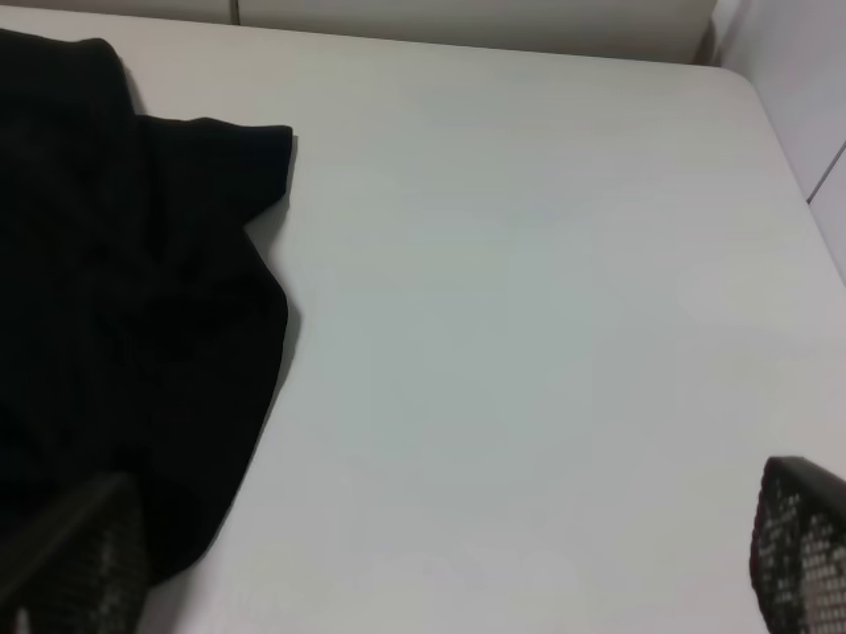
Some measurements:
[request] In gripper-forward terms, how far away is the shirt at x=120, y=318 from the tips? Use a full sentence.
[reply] Along where the gripper points, the separation between its tips and the shirt at x=120, y=318 is 296 mm.
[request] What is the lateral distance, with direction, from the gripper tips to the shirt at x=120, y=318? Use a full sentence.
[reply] Measured sideways from the fingers, the position of the shirt at x=120, y=318 is 153 mm left.
